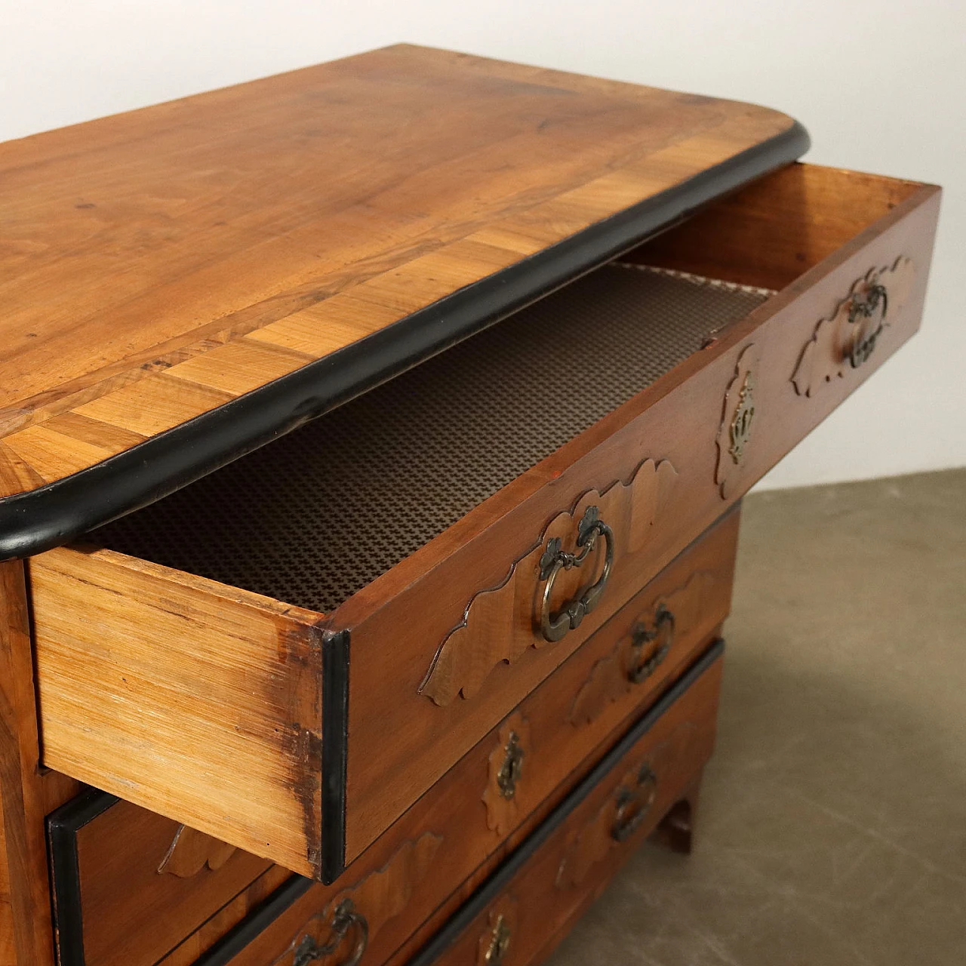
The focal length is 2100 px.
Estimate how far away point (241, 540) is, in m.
1.998
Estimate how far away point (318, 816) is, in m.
1.641
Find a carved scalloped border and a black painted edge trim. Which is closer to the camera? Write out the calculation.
Carved scalloped border: pixel (508, 648), depth ≈ 185.3 cm
Black painted edge trim: pixel (333, 754), depth ≈ 162.3 cm
Depths: 162.3 < 185.3
Answer: black painted edge trim
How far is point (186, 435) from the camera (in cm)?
171.5
